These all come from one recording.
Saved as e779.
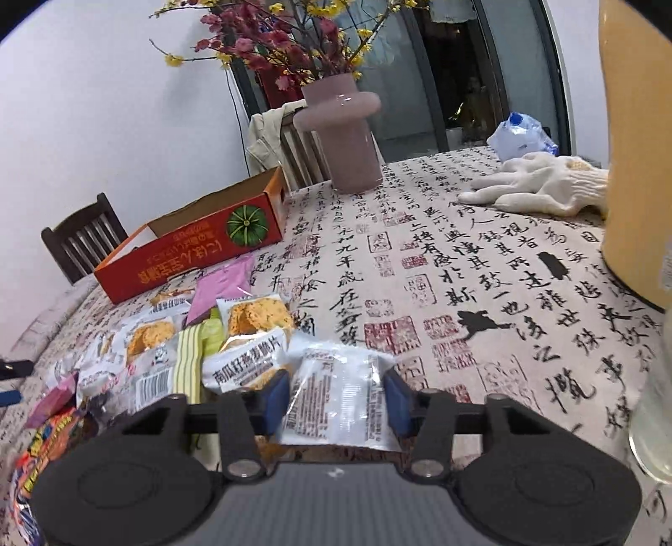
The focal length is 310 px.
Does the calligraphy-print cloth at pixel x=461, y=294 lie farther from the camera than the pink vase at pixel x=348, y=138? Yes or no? No
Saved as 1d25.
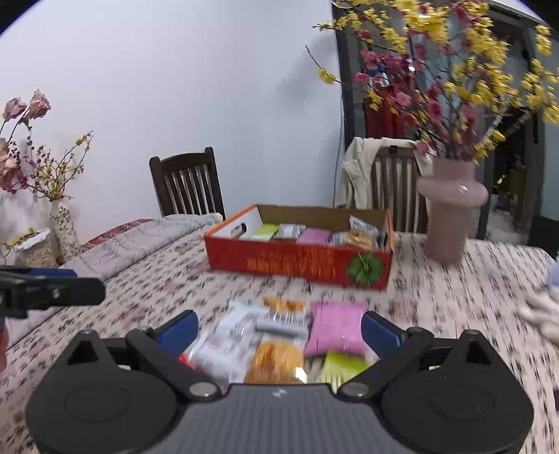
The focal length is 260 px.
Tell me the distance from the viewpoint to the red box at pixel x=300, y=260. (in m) Close to 0.405 meters.
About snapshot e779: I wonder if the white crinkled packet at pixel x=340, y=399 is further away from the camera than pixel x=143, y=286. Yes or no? No
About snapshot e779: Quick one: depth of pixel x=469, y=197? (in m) Around 0.331 meters.
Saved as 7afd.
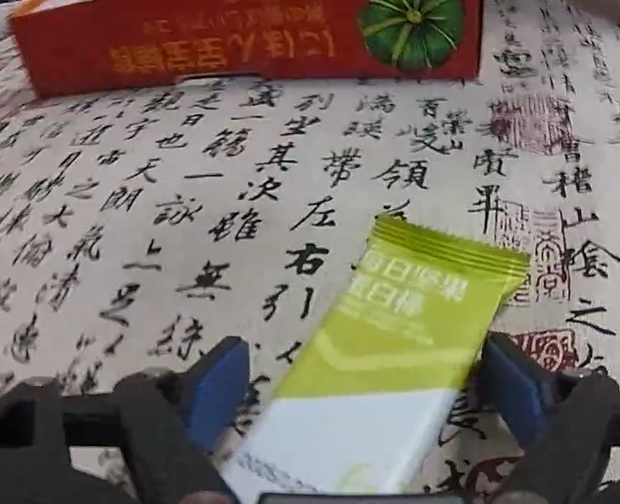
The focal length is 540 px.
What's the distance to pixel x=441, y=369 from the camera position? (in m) That's 0.124 meters.
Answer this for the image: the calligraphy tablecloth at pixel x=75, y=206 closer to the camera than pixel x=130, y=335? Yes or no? No
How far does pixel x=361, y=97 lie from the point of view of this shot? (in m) 0.285 meters.
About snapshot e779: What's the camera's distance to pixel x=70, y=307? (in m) Roughly 0.497 meters.
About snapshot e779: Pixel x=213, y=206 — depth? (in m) Estimated at 0.569 meters.
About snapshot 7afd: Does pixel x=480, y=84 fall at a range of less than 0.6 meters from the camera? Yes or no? Yes
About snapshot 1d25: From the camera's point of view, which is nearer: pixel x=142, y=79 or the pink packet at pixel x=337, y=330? The pink packet at pixel x=337, y=330, I think.
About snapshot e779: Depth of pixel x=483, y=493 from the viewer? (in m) Approximately 0.045 meters.
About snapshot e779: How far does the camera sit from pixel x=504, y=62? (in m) It's about 1.422 meters away.
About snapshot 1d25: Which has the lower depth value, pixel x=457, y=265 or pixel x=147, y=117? It's pixel x=457, y=265.
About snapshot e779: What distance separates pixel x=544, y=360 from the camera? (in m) Maybe 0.148 meters.
